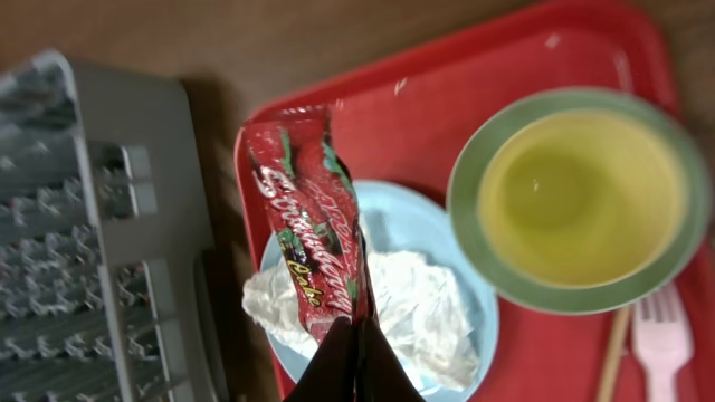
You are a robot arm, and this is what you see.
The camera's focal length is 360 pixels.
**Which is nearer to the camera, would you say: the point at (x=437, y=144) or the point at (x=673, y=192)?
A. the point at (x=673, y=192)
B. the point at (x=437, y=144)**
A. the point at (x=673, y=192)

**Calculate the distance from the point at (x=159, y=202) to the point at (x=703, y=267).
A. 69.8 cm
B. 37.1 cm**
B. 37.1 cm

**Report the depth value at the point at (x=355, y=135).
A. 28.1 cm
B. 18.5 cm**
A. 28.1 cm

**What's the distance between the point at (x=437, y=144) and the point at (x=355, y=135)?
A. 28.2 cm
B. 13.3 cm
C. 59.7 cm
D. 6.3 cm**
D. 6.3 cm

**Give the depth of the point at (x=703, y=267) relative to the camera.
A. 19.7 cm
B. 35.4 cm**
A. 19.7 cm

